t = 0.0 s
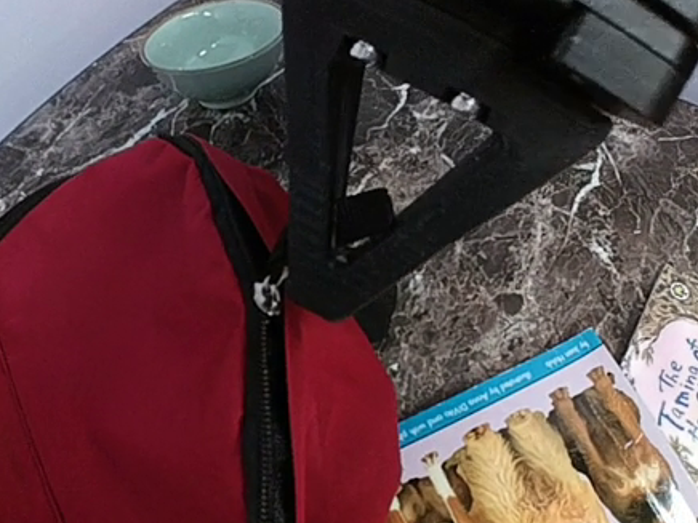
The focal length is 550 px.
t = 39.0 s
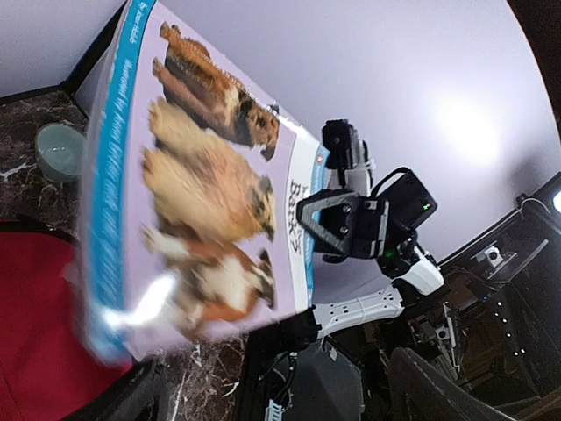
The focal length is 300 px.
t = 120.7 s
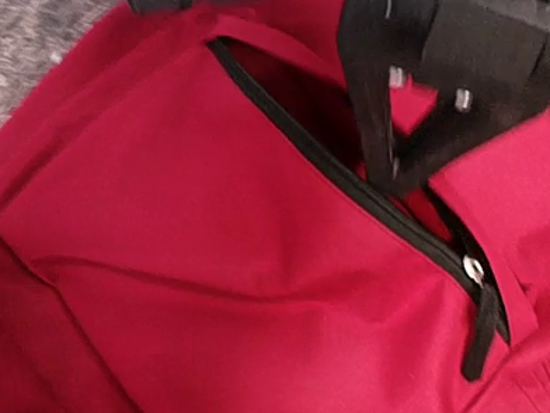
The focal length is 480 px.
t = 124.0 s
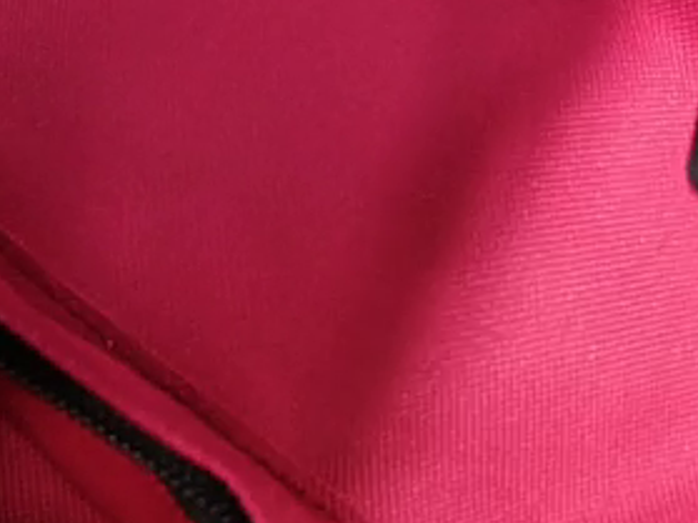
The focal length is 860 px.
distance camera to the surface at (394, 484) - 0.120 m
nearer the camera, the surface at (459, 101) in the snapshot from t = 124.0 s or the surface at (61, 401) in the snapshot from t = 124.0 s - the surface at (61, 401) in the snapshot from t = 124.0 s
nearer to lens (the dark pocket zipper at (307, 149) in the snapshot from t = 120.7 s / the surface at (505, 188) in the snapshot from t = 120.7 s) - the dark pocket zipper at (307, 149) in the snapshot from t = 120.7 s
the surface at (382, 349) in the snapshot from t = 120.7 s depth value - 0.201 m
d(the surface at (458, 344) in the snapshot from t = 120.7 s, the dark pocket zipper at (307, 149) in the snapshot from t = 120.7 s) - 0.109 m
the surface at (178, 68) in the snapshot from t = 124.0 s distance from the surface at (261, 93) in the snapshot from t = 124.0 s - 0.014 m
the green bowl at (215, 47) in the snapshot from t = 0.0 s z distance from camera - 0.438 m
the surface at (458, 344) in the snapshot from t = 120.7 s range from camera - 0.199 m
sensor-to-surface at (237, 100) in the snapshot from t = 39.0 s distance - 0.180 m
